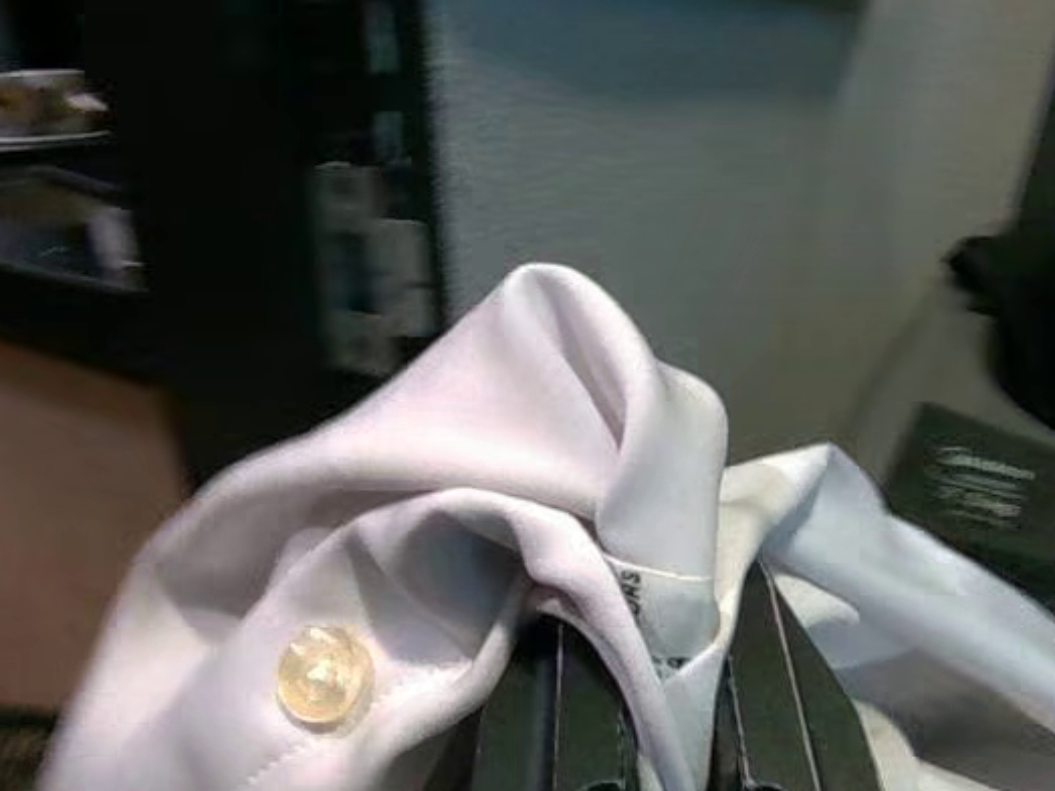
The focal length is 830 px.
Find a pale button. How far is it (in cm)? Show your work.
Pixel: (323, 674)
Edge pixels: (324, 626), (324, 731)
Span in pixels = 731 - 626 = 105 px
Actual span ≈ 1.1 cm
Depth = focal length · actual span / span in pixels = 830 · 1.1 / 105 = 8.7 cm
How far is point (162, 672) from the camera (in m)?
0.114
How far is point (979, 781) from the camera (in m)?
0.099
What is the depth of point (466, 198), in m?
0.288
